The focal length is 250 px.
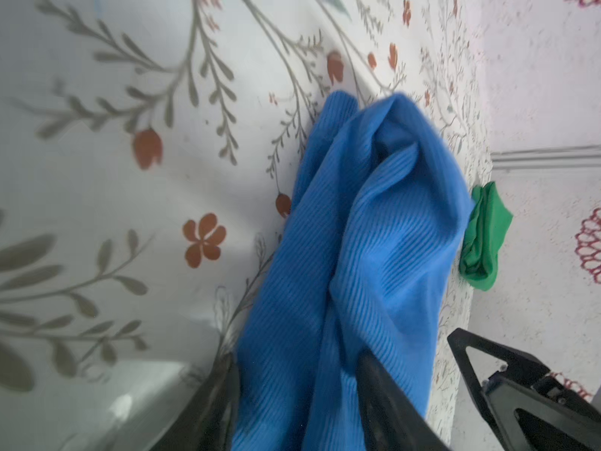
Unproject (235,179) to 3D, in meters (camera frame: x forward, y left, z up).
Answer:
(0.091, 0.024, 0.015)

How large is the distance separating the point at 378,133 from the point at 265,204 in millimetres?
57

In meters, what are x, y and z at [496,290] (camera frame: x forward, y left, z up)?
(0.638, -0.498, -0.155)

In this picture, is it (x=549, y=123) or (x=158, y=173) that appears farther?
(x=549, y=123)

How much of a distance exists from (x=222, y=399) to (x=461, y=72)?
1.261 feet

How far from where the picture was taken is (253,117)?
9.4cm

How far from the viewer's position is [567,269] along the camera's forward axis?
1.851 feet

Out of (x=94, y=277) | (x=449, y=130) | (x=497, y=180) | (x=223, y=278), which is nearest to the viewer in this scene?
(x=94, y=277)

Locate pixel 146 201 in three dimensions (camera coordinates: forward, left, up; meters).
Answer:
(0.072, 0.043, 0.006)

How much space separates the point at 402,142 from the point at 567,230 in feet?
2.44

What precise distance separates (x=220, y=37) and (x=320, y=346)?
0.10 metres

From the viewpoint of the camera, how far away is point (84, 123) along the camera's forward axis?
2.39 inches

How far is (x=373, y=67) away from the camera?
0.503 feet

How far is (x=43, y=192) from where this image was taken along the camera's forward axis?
5.7 centimetres

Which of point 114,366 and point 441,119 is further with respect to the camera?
point 441,119

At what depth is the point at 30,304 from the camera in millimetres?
57

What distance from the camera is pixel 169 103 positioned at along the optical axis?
0.242 ft

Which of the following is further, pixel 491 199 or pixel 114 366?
pixel 491 199

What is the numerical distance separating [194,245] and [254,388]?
50mm

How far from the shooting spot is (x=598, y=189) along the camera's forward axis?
55.6 centimetres

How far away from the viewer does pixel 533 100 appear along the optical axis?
1.544ft

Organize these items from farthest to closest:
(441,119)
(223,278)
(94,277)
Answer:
(441,119), (223,278), (94,277)

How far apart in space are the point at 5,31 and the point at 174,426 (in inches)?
3.38
